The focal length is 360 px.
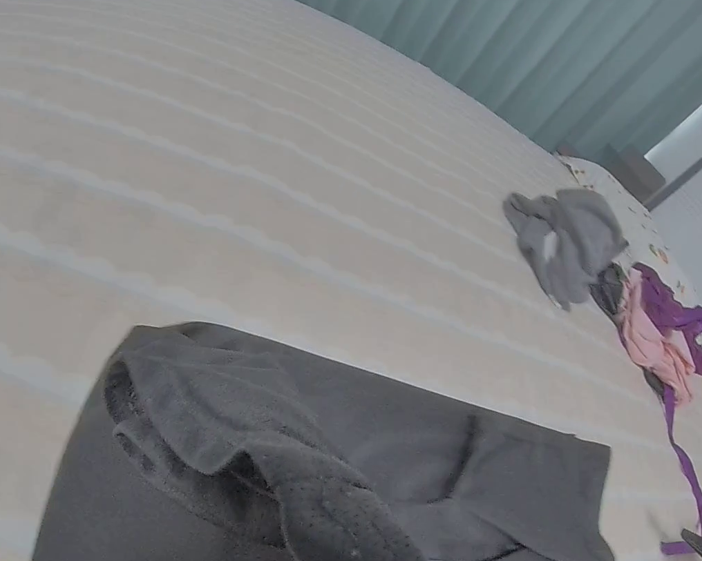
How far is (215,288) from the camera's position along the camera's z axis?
23.3cm

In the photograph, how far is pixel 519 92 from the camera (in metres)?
1.390

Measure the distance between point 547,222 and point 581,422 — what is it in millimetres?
326

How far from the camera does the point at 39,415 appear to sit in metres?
0.137

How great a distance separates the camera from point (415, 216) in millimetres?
410

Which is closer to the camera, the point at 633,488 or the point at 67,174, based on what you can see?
the point at 67,174

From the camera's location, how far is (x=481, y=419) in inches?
9.98

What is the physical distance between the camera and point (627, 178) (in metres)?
1.357

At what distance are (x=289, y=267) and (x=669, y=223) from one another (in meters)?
1.546

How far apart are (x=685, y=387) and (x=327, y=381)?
66.4cm

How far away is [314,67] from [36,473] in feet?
2.189

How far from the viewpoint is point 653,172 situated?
50.76 inches

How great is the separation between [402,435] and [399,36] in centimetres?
154.9

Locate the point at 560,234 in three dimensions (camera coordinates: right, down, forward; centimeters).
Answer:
(30.6, -7.8, 48.8)

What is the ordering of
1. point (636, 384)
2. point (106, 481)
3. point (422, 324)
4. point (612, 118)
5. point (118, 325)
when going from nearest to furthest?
point (106, 481) < point (118, 325) < point (422, 324) < point (636, 384) < point (612, 118)

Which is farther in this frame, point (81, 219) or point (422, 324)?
point (422, 324)

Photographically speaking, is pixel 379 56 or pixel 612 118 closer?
pixel 379 56

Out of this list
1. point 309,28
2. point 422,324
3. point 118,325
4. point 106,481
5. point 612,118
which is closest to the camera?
point 106,481

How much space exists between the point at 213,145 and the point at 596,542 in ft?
1.669

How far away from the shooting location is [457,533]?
180 millimetres

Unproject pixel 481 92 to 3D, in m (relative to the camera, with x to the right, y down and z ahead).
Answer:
(0.538, -0.815, 1.420)

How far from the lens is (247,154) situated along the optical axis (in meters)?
0.343

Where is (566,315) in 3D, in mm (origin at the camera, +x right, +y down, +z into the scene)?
(302, 39, 456)
